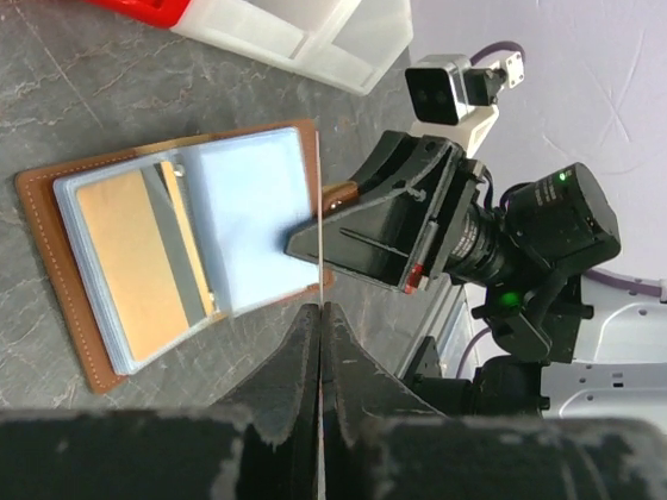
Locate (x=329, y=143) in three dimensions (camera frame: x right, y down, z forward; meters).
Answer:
(-0.004, -0.095, 0.458)

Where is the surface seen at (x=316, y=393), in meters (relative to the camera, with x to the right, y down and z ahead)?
(-0.003, 0.023, 0.084)

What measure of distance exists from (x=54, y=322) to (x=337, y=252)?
15.3 cm

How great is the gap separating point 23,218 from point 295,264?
0.465 feet

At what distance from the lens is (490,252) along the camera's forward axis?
0.359 metres

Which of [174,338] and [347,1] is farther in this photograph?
[347,1]

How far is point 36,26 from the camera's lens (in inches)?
8.66

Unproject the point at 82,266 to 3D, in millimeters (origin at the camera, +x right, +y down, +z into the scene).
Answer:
(-110, 7, 223)

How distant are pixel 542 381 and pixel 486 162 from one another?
35.1 centimetres

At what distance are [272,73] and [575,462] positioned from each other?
0.385 m

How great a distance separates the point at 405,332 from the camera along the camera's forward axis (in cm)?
59.4

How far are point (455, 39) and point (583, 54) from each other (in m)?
0.161

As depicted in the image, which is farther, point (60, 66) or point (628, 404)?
point (628, 404)

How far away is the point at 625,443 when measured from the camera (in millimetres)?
33

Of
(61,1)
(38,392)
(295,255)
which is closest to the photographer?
(38,392)

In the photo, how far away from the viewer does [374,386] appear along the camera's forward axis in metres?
0.086

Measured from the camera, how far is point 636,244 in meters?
0.704

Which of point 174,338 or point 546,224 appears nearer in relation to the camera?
point 174,338

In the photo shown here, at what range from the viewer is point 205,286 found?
277 mm

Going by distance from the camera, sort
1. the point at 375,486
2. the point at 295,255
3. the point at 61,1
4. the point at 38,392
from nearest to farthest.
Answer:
the point at 375,486
the point at 38,392
the point at 61,1
the point at 295,255

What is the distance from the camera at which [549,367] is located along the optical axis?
50.4 centimetres

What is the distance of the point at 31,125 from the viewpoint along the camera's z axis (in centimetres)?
21.5
